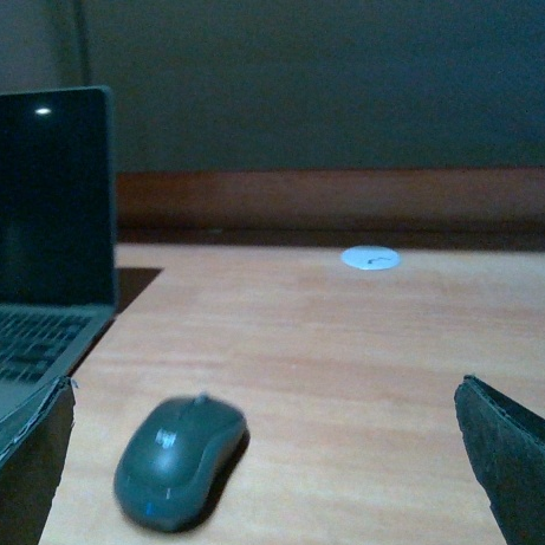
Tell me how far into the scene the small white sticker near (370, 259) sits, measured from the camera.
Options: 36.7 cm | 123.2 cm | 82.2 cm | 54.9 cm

54.9 cm

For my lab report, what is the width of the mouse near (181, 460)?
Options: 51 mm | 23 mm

51 mm

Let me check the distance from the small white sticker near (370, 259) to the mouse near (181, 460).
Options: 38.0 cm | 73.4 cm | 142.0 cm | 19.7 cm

38.0 cm

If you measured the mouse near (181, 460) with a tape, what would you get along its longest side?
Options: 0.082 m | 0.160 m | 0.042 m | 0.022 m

0.082 m

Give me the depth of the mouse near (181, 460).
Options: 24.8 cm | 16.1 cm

24.8 cm

